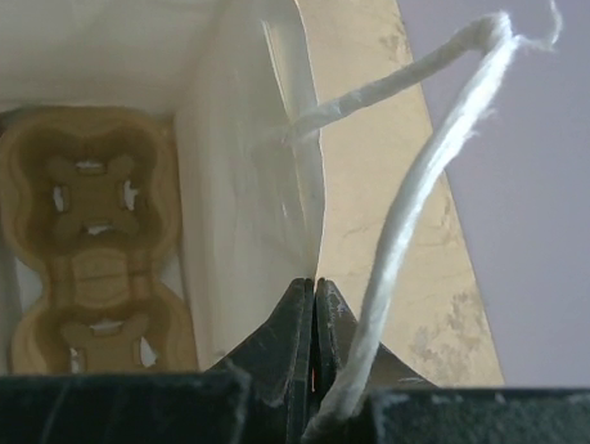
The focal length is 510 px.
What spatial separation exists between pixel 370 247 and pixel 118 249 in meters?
0.304

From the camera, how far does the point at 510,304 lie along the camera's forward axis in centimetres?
66.1

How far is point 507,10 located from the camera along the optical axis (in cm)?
56.0

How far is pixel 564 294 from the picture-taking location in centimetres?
60.4

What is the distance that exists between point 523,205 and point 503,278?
0.108 metres

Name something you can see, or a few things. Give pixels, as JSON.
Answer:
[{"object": "white cord handle", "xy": [438, 156]}]

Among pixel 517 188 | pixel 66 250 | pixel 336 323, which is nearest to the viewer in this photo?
pixel 336 323

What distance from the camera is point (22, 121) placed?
0.297m

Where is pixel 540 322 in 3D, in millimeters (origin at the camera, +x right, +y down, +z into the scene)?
(319, 130, 637)

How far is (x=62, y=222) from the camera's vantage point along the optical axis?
330mm

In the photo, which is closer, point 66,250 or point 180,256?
point 66,250

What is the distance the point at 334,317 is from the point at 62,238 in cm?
26.9

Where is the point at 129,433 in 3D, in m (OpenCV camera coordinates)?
(-0.010, 0.013, 0.032)

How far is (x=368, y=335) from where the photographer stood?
0.089 meters

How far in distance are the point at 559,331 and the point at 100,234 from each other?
0.559m

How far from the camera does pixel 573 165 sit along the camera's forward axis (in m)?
0.554

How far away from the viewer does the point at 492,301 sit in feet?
2.231

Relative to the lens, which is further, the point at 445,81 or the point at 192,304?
the point at 445,81
